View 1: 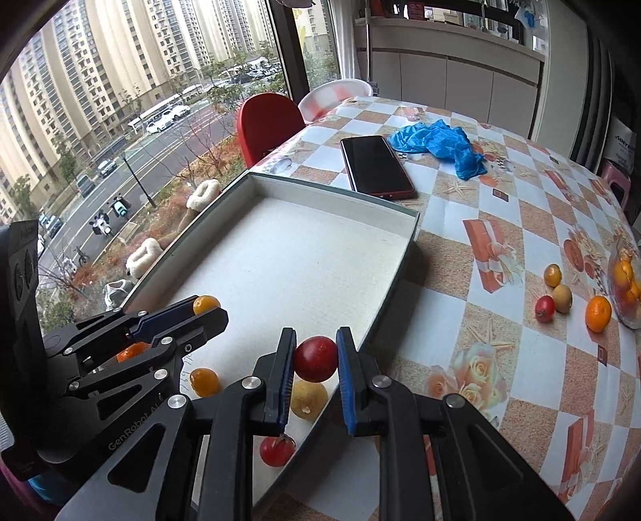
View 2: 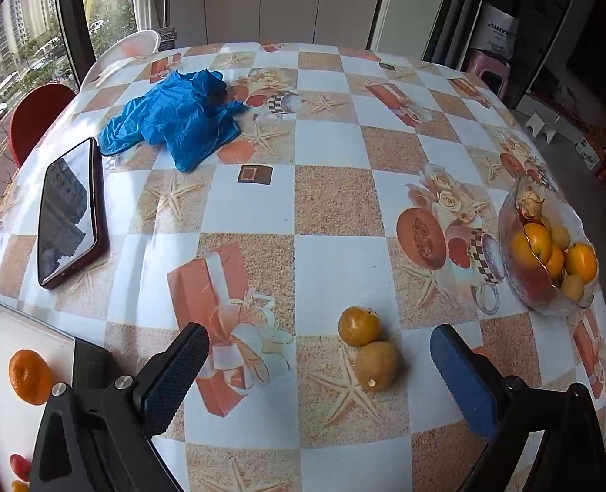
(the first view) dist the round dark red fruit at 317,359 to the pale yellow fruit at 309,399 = 0.050 metres
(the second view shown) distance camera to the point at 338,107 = 0.260 metres
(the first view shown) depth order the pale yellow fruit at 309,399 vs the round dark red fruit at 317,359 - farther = The pale yellow fruit
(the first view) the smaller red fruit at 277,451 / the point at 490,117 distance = 1.728 metres
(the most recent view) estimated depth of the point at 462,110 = 0.299 metres
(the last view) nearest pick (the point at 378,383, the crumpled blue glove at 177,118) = The point at 378,383
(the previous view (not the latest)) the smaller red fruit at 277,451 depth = 0.123 metres
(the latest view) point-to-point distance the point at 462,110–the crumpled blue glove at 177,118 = 0.362 metres
